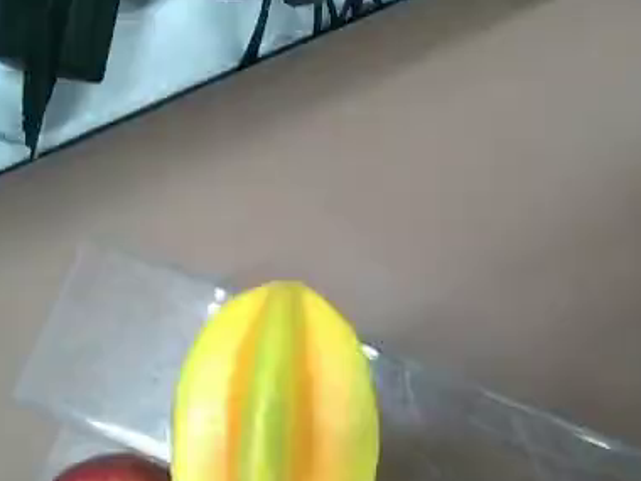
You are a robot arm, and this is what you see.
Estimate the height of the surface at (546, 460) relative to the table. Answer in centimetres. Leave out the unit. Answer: 14.6
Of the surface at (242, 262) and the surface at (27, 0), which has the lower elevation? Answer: surface at (242, 262)
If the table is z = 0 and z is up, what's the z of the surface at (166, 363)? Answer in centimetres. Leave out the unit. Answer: 14.8
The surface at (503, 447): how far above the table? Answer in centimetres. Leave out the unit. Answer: 14.5
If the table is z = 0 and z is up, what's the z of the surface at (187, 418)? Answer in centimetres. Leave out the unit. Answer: 19.8
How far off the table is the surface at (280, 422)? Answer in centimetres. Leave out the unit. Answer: 21.2
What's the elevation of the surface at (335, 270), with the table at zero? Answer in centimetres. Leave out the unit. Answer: 0.0
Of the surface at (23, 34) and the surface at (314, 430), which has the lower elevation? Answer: surface at (23, 34)
